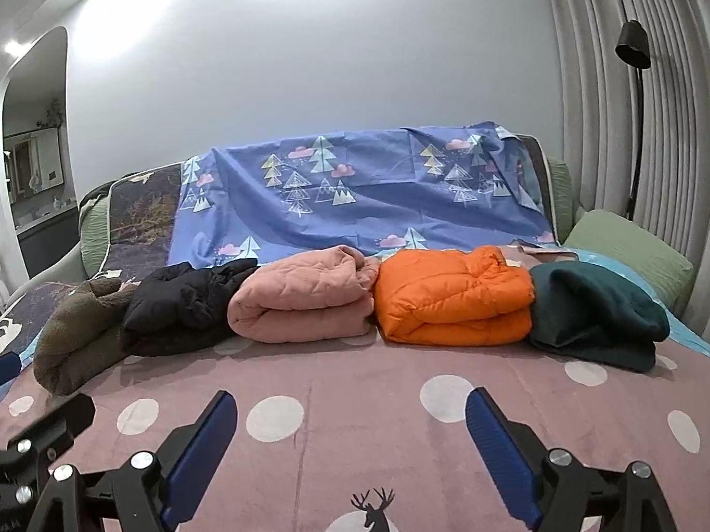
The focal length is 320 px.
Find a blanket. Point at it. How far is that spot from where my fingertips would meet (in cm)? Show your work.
Where the fingertips would meet: at (355, 393), depth ≈ 12.9 cm
Blanket: at (312, 295), depth ≈ 45.6 cm
Ahead = object depth - fingertip depth = 45.6 - 12.9 = 32.7 cm
Right of the fingertips ≈ -5.9 cm
Down from the fingertips ≈ -5.0 cm
Total distance = √(ahead² + right² + down²) = √(32.7² + (-5.9)² + (-5.0)²) = 33.6 cm
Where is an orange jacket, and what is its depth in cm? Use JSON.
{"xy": [442, 298], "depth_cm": 42.5}
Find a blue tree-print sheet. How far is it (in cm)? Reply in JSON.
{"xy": [379, 192], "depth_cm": 110.5}
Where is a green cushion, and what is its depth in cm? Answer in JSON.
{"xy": [602, 232], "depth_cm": 86.8}
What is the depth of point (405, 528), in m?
0.22
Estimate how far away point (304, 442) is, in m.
0.32
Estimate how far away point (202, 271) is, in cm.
50.8
